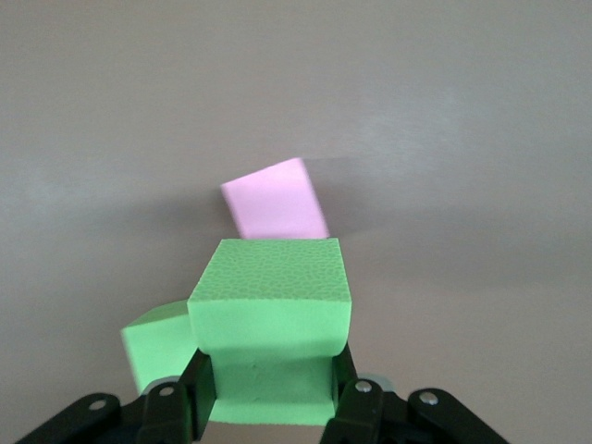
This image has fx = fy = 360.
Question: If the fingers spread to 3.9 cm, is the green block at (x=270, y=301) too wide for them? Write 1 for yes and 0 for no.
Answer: 1

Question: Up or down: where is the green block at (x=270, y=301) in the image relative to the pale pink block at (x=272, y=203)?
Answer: down

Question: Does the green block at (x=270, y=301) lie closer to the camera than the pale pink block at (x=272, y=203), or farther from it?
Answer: closer

